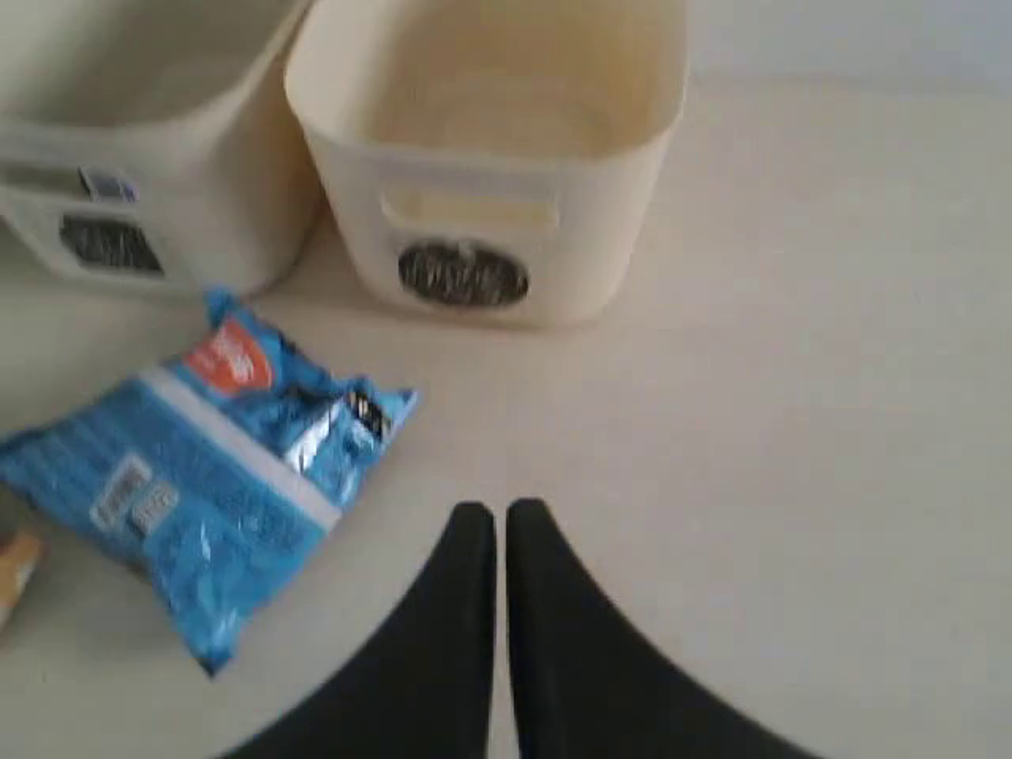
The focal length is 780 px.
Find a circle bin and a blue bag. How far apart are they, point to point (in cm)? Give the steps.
Circle bin: pixel (490, 135), depth ≈ 52.8 cm
Blue bag: pixel (215, 467), depth ≈ 32.5 cm
Gap in the image plane ≈ 22.3 cm
Depth gap = 52.8 - 32.5 = 20.3 cm
Total distance = sqrt(gap in the image plane^2 + depth gap^2) = sqrt(22.3^2 + 20.3^2) = 30.2 cm
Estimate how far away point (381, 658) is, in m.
0.075
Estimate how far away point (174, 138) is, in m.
0.333
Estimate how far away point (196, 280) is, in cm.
42.5
